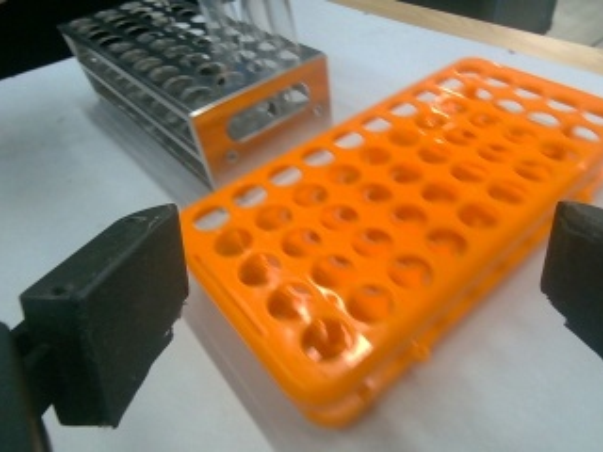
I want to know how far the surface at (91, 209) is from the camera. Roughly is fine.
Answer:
It's roughly 302mm from the lens.
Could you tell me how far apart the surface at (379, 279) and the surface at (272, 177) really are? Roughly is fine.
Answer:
~90mm
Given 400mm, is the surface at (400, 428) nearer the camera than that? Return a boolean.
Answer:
True
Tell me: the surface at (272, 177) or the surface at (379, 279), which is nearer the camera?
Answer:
The nearer one is the surface at (379, 279).
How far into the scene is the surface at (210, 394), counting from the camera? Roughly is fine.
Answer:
Close to 193mm.
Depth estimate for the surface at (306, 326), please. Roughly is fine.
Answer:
It's 155mm away.
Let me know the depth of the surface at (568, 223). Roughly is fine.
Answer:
The depth is 78mm.
